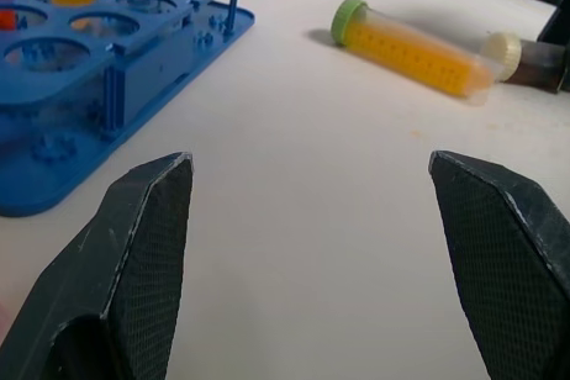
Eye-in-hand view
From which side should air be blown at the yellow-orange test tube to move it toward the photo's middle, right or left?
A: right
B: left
A: right

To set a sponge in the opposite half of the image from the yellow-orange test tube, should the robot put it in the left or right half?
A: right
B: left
B: left

